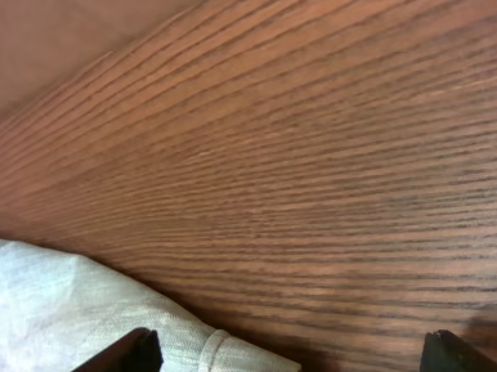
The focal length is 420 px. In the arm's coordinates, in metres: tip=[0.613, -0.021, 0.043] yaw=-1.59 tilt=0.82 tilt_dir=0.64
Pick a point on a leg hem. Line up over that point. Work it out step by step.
Leg hem: pixel (229, 368)
Spot straight below the gripper: (373, 330)
Offset right in the picture ≈ -0.042 m
Offset up in the picture ≈ -0.014 m
Picture right, in the arm's axes = (cos(yaw), sin(yaw)) = (cos(-1.59), sin(-1.59)) = (-0.019, -1.000)
Picture up, in the arm's axes = (-sin(yaw), cos(yaw)) = (1.000, -0.019)
Move = offset right × picture right + offset up × picture up = -0.042 × (-0.019, -1.000) + (-0.014) × (1.000, -0.019) = (-0.013, 0.042) m
New position = tip + move = (0.613, -0.021) + (-0.013, 0.042) = (0.600, 0.021) m
Distance to move = √((-0.013)² + 0.042²) = 0.044 m
Lined up before moving (within 0.02 m)? 0.044 ≥ 0.02, so no
